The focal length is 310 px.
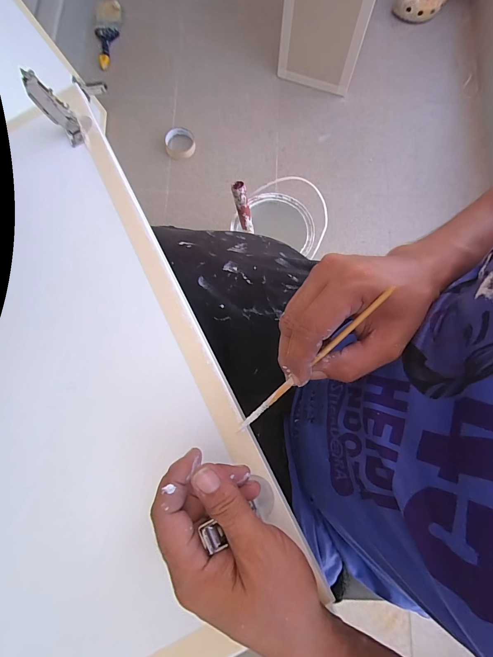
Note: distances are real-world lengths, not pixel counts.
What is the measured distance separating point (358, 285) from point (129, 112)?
1.009 m

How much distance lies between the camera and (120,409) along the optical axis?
499mm

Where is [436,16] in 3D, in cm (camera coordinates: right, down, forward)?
(57.0, -93.6, 93.0)

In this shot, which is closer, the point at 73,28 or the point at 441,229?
the point at 441,229

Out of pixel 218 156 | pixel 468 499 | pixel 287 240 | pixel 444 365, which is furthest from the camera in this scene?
pixel 218 156

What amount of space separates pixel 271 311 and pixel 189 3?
3.757ft

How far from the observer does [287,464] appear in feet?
1.130

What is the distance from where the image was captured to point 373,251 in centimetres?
80.7

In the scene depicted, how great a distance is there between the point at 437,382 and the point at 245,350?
0.208 m

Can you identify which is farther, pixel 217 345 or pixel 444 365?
pixel 217 345

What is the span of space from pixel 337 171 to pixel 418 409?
825mm

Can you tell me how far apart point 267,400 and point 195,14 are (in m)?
1.224

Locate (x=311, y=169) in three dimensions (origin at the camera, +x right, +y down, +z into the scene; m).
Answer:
(0.182, -0.444, 0.869)

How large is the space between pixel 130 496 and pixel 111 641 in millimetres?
150

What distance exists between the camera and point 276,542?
0.624 feet

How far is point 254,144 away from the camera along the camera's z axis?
88.1 cm

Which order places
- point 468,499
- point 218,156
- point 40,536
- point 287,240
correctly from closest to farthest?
point 468,499
point 40,536
point 287,240
point 218,156

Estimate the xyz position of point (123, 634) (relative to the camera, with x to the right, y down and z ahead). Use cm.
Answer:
(-13.9, 34.5, 35.0)

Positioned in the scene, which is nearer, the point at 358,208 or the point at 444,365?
the point at 444,365

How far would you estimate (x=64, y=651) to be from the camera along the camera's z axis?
1.043 ft

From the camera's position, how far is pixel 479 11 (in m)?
0.931

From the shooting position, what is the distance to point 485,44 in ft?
3.005

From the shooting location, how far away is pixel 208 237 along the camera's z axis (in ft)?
1.310
